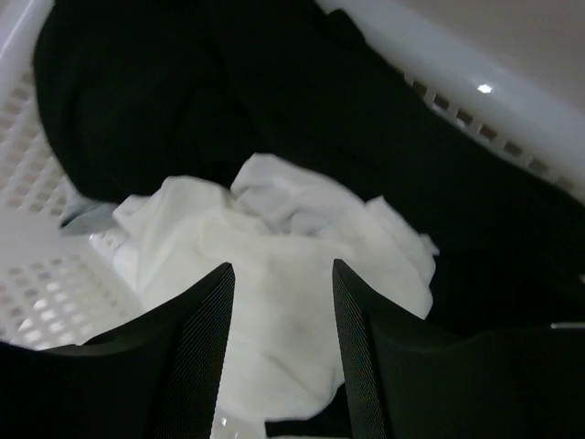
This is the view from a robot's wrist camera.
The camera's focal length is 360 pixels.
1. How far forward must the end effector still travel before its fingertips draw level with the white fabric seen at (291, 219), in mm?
~33 millimeters
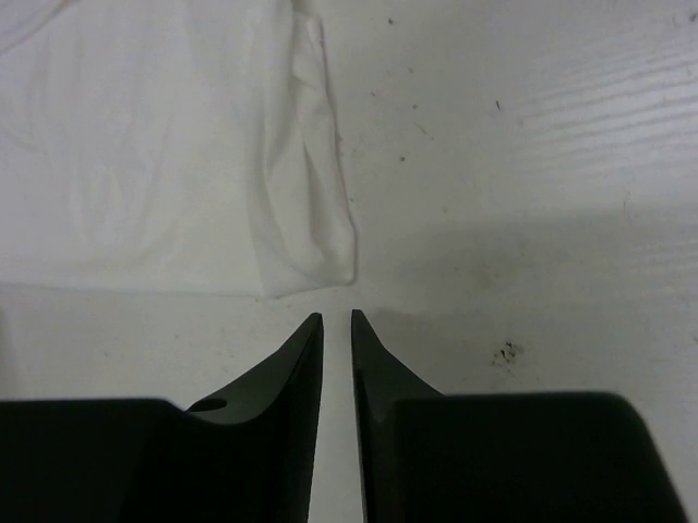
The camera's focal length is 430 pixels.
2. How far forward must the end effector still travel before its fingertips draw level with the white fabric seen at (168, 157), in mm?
~95 millimeters
